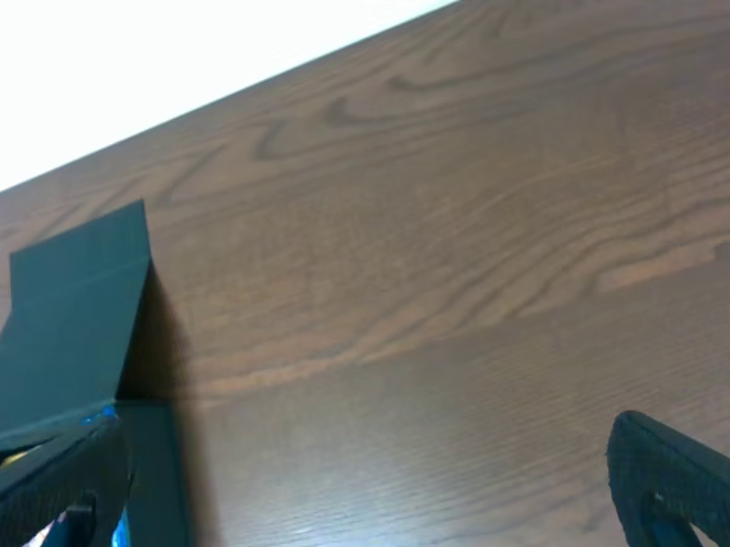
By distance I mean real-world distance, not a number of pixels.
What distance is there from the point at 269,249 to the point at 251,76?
0.225m

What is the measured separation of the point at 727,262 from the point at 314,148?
40.5 centimetres

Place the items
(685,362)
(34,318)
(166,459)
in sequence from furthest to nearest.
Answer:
(34,318)
(166,459)
(685,362)

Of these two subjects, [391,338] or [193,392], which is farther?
[193,392]

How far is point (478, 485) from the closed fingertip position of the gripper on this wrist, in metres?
0.370

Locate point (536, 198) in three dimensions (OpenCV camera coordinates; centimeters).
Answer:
(16.2, -7.1, 46.7)

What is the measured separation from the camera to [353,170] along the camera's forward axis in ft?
1.721

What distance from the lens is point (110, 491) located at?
0.300ft

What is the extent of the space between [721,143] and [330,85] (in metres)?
0.389

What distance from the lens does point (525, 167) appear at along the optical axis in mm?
476

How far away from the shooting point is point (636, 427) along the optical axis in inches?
3.37

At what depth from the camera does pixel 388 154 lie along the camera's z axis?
1.702 ft

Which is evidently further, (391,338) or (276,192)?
(276,192)

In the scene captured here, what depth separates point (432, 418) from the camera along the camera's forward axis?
1.456 feet

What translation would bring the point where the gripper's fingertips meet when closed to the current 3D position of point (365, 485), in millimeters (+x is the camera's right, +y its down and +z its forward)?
(1, 157, 350)

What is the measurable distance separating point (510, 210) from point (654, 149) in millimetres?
139

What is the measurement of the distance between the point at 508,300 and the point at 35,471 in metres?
0.418

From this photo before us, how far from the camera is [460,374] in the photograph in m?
0.447

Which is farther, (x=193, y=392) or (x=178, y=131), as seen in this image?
(x=178, y=131)

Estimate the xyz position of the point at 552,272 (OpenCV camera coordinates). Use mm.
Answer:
(170, -1, 446)

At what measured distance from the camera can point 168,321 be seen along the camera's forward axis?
1.773ft

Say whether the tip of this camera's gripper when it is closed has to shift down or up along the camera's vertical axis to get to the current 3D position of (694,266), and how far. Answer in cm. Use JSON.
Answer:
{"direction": "up", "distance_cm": 4.0}

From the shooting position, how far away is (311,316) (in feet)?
1.631

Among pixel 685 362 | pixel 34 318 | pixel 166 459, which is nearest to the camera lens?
pixel 685 362

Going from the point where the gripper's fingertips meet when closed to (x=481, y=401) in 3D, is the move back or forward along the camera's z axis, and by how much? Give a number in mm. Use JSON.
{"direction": "forward", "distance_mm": 341}

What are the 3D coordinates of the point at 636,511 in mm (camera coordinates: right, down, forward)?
(46, 40, 84)

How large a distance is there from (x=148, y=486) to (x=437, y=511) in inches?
10.18
